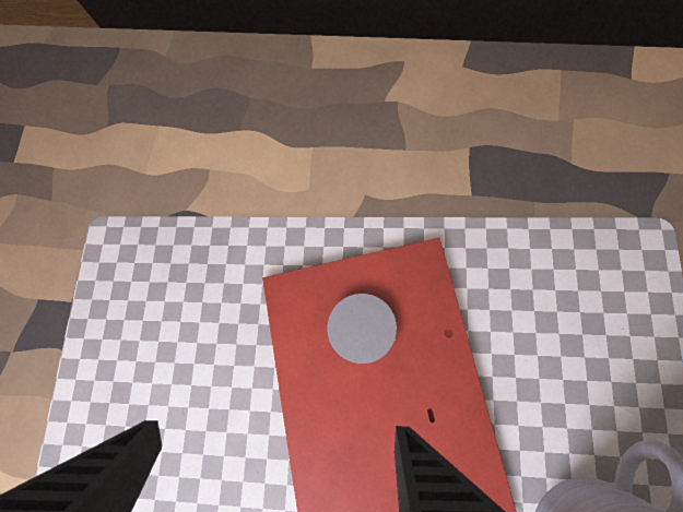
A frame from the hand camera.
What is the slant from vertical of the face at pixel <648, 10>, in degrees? 0 deg
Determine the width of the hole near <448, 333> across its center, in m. 0.007 meters
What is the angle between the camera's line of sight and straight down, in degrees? 17 deg
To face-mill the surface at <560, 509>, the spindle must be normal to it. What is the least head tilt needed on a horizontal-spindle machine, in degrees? 0 deg
